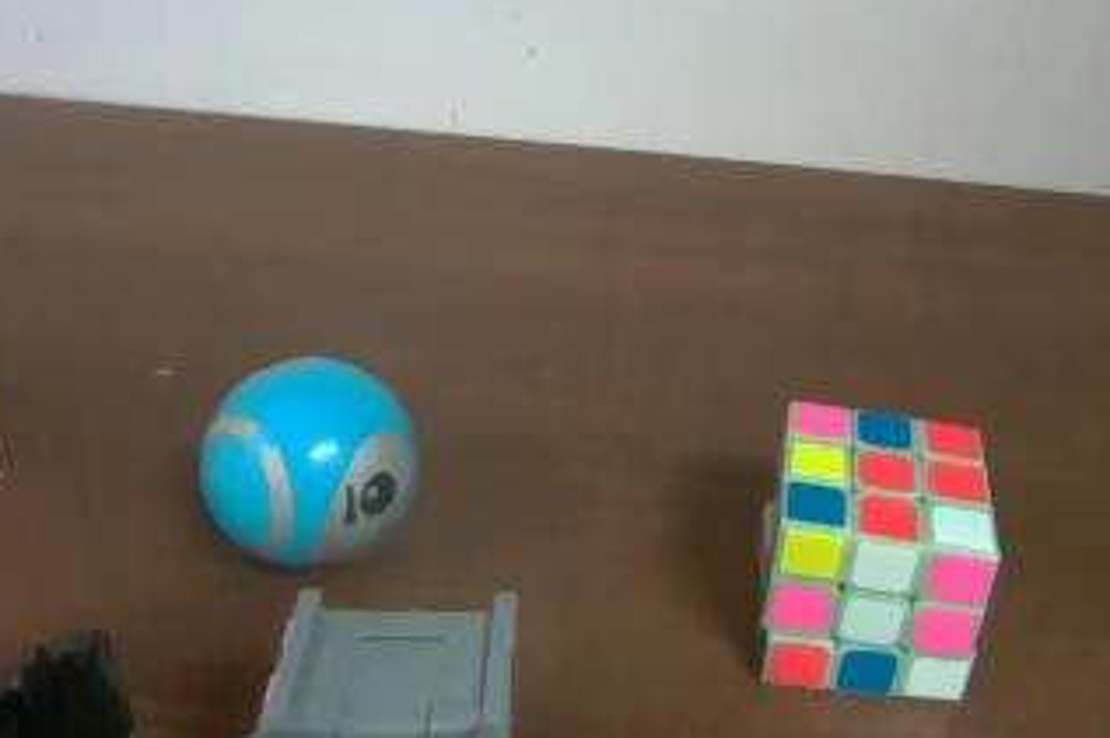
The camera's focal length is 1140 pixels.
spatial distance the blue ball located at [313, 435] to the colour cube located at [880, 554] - 154 mm.
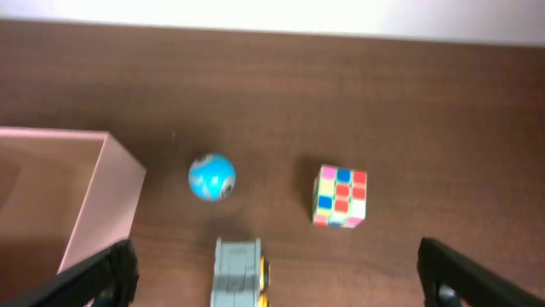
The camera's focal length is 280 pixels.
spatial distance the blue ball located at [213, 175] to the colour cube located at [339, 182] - 152 mm.
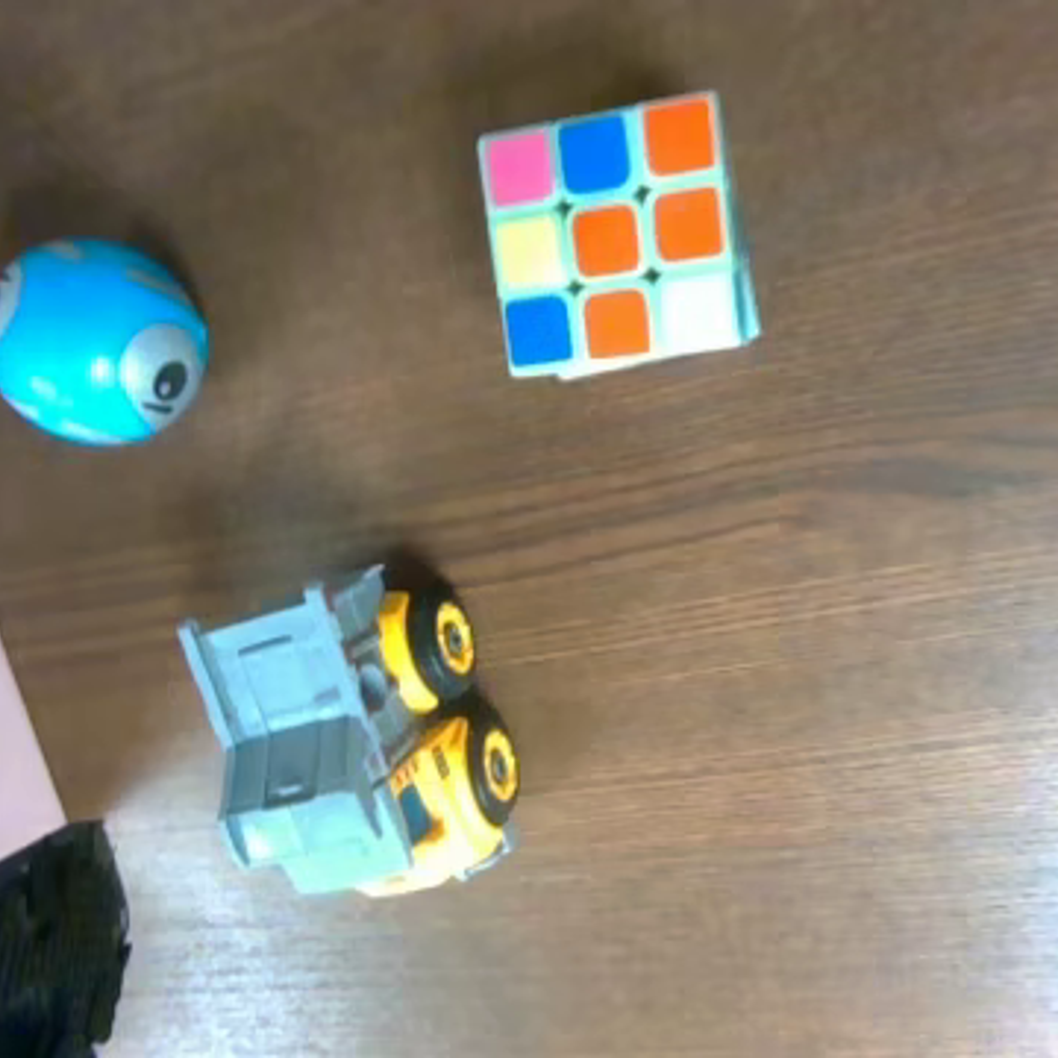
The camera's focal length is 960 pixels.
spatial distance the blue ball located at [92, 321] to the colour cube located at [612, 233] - 147 mm.
